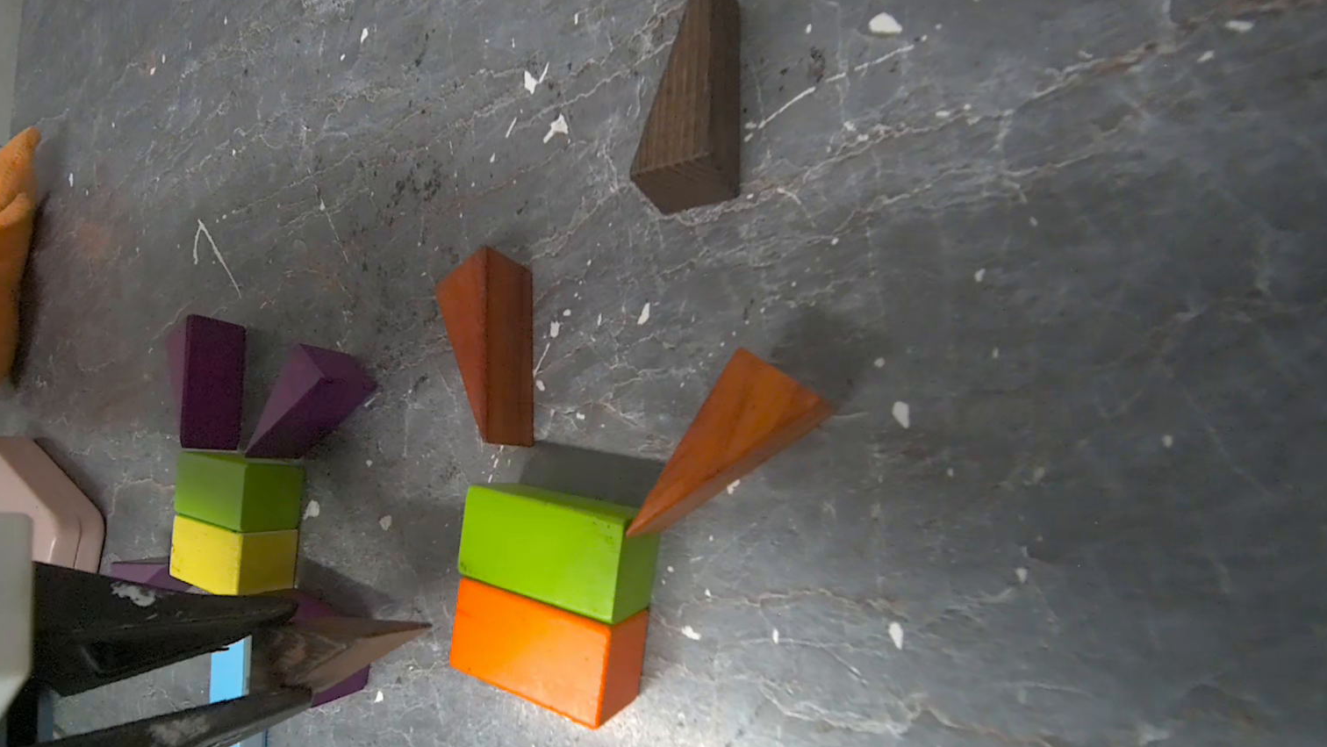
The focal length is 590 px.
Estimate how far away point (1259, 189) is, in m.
0.13
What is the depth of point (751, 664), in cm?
18.3
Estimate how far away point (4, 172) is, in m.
0.43
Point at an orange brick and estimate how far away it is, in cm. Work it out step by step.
Location: (570, 661)
Endpoints: (453, 639), (641, 672)
Apparent size = √((641 − 453)² + (672 − 639)²) = 191 px
Physical size ≈ 6.4 cm
Depth = focal length × physical size ÷ apparent size = 590 × 6.4 ÷ 191 = 19.8 cm
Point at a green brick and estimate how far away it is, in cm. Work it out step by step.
Location: (547, 544)
Endpoints: (462, 530), (654, 573)
Apparent size = √((654 − 462)² + (573 − 530)²) = 197 px
Physical size ≈ 6.6 cm
Depth = focal length × physical size ÷ apparent size = 590 × 6.6 ÷ 197 = 19.8 cm
